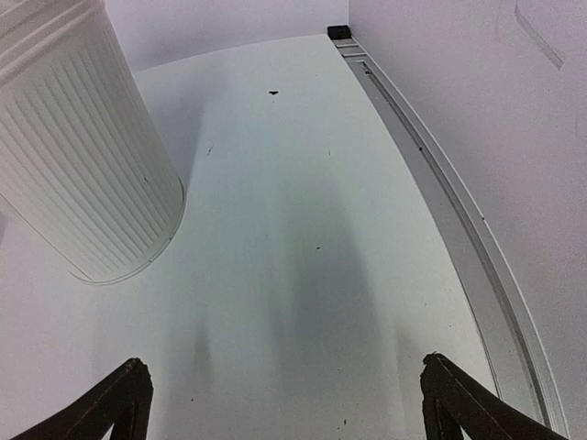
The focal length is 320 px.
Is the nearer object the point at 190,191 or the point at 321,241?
the point at 321,241

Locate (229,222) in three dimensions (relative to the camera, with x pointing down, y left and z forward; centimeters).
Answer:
(0.1, 3.5, 19.1)

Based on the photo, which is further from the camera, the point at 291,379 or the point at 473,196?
the point at 473,196

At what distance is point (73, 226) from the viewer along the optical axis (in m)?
0.13

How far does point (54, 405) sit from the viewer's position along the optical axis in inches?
4.98

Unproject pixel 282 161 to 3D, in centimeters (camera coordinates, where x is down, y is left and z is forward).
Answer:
(-4.1, 0.3, 21.8)

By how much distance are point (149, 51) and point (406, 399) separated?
0.45 metres

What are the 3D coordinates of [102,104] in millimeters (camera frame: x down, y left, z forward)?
(-50, 80, 114)

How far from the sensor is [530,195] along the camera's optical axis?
0.14 metres

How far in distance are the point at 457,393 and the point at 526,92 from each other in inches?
6.10

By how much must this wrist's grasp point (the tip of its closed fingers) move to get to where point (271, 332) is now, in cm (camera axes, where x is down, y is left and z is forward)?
(0.3, 0.7, 5.6)

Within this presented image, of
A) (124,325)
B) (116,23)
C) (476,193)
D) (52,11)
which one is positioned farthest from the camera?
(116,23)

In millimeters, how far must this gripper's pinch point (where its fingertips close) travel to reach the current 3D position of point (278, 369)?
48

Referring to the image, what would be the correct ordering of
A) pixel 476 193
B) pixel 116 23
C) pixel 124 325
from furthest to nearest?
pixel 116 23 > pixel 476 193 > pixel 124 325

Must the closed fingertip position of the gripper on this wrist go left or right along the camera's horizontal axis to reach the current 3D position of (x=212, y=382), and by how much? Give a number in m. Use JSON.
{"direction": "left", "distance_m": 0.035}

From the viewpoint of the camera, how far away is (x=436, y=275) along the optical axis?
157 mm

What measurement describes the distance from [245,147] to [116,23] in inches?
11.17

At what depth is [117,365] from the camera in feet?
0.47

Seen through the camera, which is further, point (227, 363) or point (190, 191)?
point (190, 191)

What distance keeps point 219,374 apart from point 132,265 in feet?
0.27

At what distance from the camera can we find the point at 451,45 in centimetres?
18.0

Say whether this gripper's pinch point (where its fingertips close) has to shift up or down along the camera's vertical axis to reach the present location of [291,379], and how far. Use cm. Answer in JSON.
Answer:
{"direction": "down", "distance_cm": 2.2}

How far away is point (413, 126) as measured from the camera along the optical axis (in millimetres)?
248

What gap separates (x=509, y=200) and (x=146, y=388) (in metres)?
0.21

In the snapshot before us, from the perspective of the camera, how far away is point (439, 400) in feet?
0.26

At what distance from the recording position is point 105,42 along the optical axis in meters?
0.11

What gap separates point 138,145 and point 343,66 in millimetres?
233
